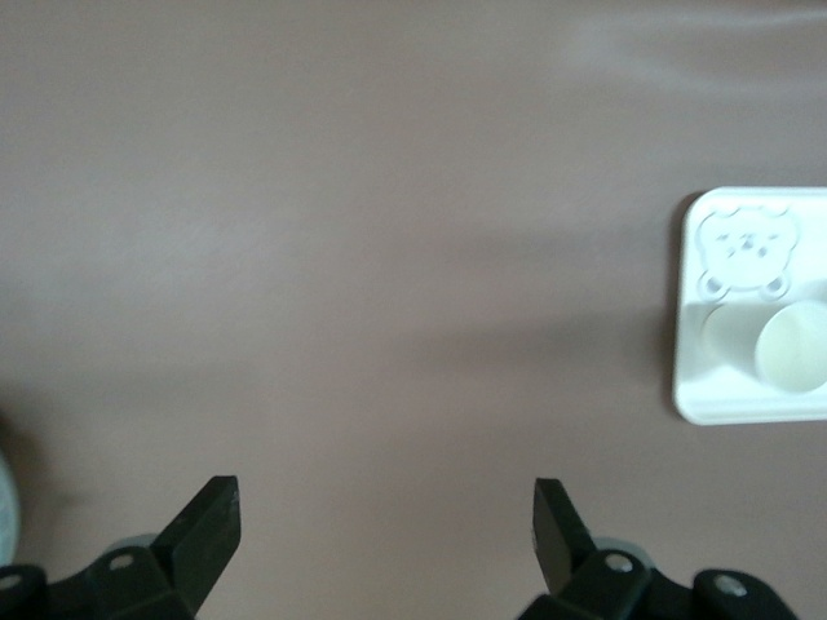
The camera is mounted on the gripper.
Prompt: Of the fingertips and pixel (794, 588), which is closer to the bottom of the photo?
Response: Pixel (794, 588).

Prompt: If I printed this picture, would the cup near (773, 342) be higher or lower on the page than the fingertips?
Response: Higher.

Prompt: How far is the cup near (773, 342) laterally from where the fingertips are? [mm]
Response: Right by 299 millimetres.

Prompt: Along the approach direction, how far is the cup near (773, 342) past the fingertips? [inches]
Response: 9.6 inches.

